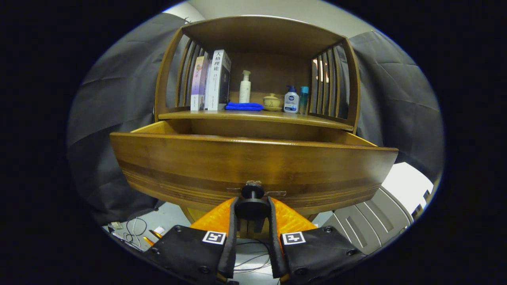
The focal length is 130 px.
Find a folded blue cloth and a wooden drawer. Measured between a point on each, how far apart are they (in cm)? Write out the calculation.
Folded blue cloth: pixel (244, 107), depth: about 43.2 cm
Wooden drawer: pixel (253, 166), depth: about 13.3 cm
Offset in the image plane: about 18.9 cm
Depth offset = 43.2 - 13.3 = 29.9 cm
Distance = sqrt(offset in the image plane^2 + depth offset^2) = sqrt(18.9^2 + 29.9^2) = 35.4 cm
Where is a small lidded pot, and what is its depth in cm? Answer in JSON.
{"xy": [272, 102], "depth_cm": 46.9}
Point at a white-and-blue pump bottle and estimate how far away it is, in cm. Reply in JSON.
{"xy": [291, 100], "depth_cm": 48.7}
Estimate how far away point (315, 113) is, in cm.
50.3
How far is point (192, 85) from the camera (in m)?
0.349
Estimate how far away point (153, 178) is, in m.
0.142
